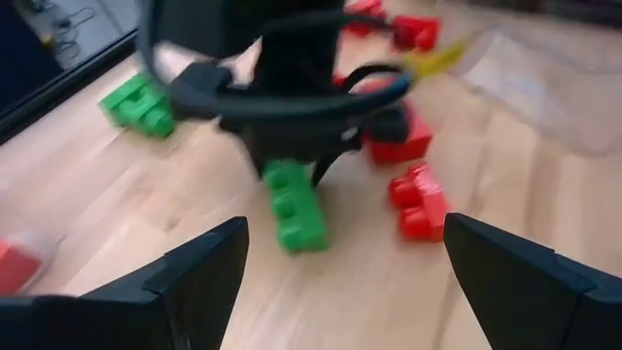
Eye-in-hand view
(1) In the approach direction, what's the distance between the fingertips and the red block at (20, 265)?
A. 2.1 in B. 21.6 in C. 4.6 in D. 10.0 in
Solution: C
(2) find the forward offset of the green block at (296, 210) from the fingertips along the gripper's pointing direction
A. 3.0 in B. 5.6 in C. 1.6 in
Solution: B
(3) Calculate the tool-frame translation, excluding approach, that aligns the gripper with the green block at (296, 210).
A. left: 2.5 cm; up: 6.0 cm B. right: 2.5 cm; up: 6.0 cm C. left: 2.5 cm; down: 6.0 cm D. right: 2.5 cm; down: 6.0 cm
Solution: C
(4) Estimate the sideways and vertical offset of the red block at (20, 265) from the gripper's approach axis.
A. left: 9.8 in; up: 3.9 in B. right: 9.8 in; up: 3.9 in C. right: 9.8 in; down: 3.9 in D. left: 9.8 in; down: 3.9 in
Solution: D
